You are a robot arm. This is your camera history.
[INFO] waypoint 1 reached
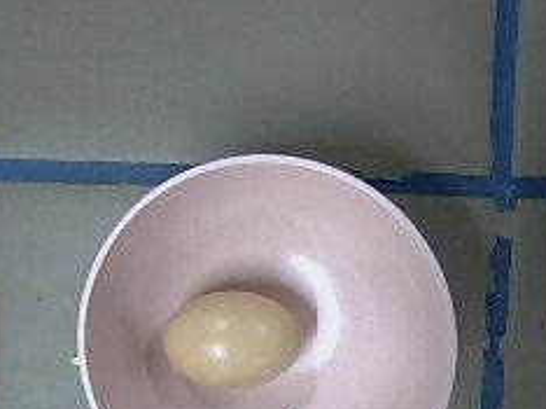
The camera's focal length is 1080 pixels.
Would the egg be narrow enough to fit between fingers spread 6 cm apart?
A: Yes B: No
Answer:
A
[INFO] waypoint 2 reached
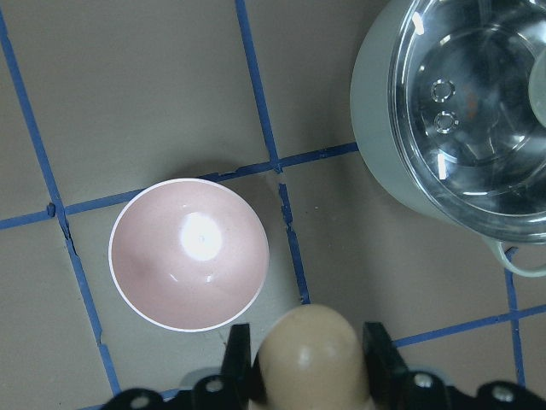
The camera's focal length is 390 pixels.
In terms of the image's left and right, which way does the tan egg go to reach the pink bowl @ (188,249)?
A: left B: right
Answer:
A
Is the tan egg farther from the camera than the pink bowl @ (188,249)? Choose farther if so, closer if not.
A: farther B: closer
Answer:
B
